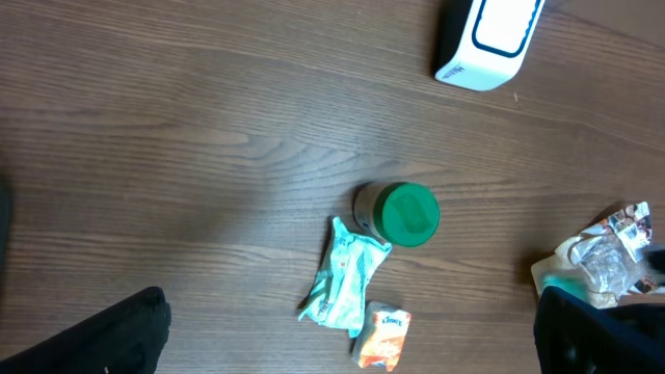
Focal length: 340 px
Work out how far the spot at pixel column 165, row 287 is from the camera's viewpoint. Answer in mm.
About 356 mm

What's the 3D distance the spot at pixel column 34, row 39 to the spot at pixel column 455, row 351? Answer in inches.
About 23.6 in

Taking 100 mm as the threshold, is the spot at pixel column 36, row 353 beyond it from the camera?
No

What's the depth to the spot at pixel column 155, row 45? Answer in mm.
About 347 mm

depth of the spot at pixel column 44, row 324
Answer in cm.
About 32.7 cm

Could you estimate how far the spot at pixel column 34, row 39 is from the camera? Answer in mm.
About 318 mm

